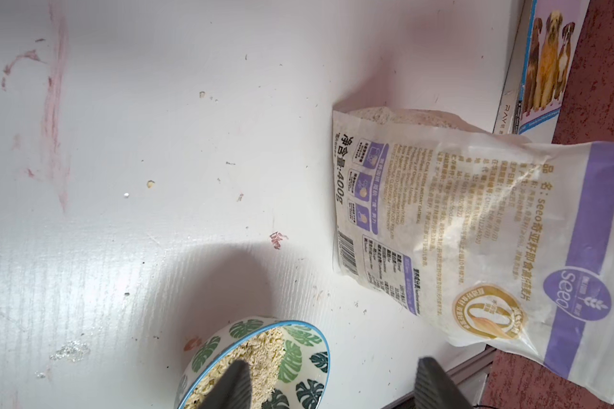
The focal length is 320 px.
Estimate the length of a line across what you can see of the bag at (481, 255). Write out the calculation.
Real span ≈ 14.2 cm
Edges: (457, 345), (514, 136)
Apparent span = √((514 - 457)² + (345 - 136)²) = 217 px
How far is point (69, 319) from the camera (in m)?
0.183
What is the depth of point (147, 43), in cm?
17.6
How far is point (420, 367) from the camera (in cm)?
9.1
